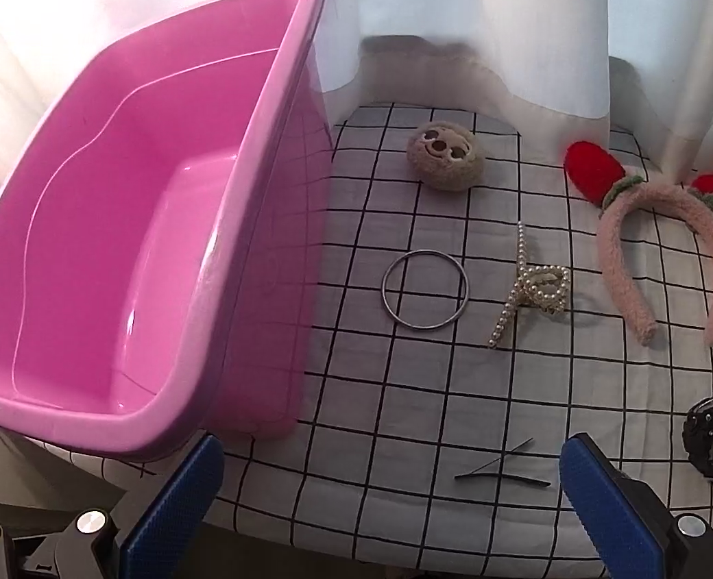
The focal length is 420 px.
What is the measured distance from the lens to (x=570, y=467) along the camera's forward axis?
3.78 inches

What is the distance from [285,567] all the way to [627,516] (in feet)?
3.411

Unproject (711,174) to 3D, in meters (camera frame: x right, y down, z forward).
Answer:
(0.380, -0.135, 0.324)

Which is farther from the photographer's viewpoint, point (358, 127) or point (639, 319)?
point (358, 127)

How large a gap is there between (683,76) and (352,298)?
0.361m

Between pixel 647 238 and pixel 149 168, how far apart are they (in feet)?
1.718

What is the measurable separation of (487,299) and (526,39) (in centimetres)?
22.6

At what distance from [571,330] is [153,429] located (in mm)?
301

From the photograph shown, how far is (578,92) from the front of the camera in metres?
0.296

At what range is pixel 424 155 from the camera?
0.364 metres

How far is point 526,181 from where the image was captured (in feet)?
1.238

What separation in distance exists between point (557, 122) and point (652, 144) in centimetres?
12.6

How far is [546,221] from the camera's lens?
354 millimetres

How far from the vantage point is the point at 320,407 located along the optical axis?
1.043 feet

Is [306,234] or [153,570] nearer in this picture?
[153,570]

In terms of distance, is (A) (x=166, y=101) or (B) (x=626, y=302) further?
(A) (x=166, y=101)

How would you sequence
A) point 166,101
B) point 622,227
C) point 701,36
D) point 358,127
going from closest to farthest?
point 701,36 → point 622,227 → point 166,101 → point 358,127

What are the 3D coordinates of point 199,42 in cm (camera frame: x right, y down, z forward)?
(-15.4, -23.7, 33.3)

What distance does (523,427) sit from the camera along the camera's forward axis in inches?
11.07

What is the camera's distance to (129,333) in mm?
379

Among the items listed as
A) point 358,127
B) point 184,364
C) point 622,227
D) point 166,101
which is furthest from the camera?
point 358,127

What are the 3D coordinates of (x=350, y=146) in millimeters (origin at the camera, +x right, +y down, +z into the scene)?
(-8, -154, 434)

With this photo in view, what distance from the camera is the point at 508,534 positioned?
24.8cm
